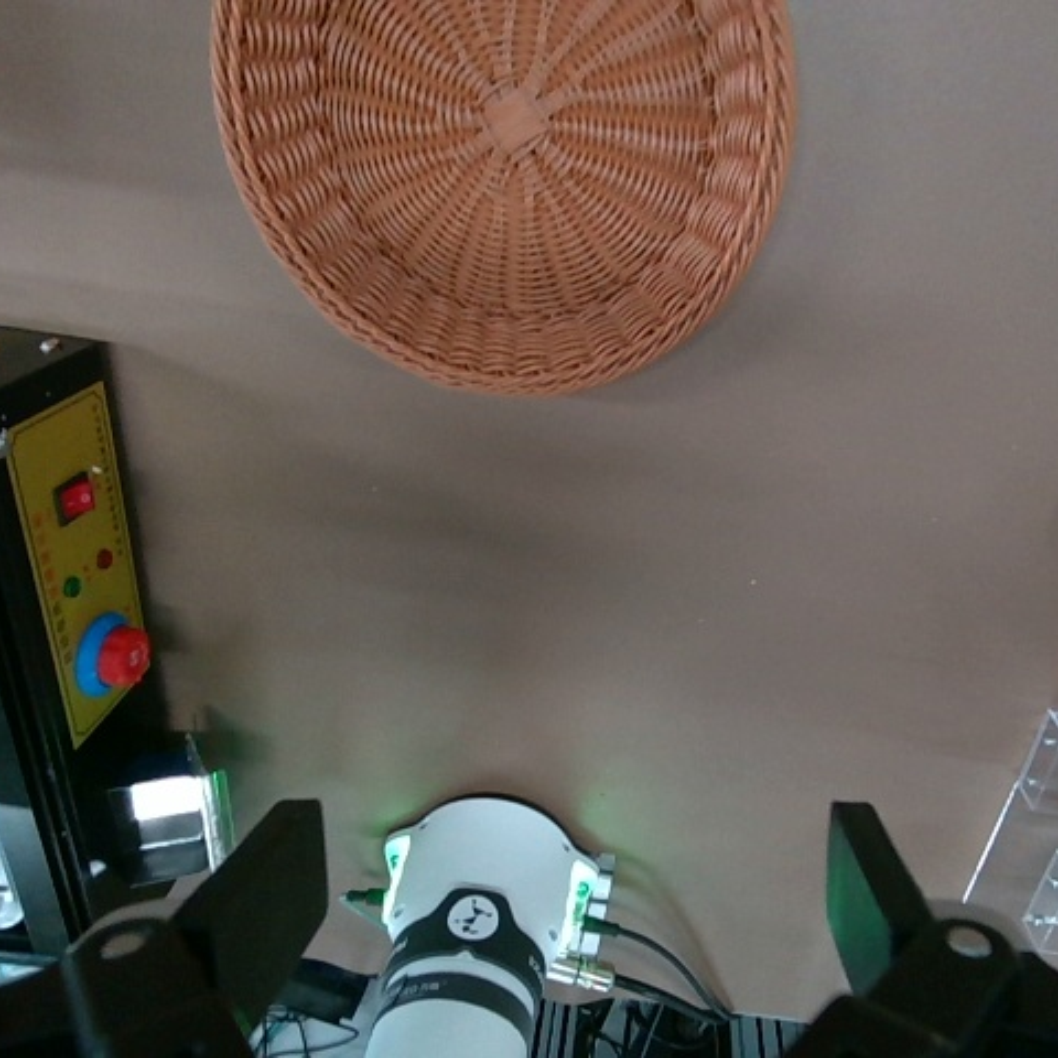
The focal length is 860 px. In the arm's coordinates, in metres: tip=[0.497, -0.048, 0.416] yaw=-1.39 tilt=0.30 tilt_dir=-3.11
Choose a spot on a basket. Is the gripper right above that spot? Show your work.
Basket: pixel (516, 192)
Where the gripper would land: (649, 348)
Offset right in the picture: about -0.076 m
Offset up in the picture: about 0.080 m
Picture right, in the arm's axes = (cos(yaw), sin(yaw)) = (cos(-1.39), sin(-1.39)) = (0.180, -0.984)
Picture up, in the arm's axes = (-sin(yaw), cos(yaw)) = (0.984, 0.180)
Move = offset right * picture right + offset up * picture up = -0.076 * (0.180, -0.984) + 0.080 * (0.984, 0.180) = (0.065, 0.089) m
New position = tip + move = (0.497, -0.048) + (0.065, 0.089) = (0.562, 0.041) m
Distance to move = sqrt(0.065^2 + 0.089^2) = 0.110 m
Lined up (within 0.02 m)? 0.110 >= 0.02, so no
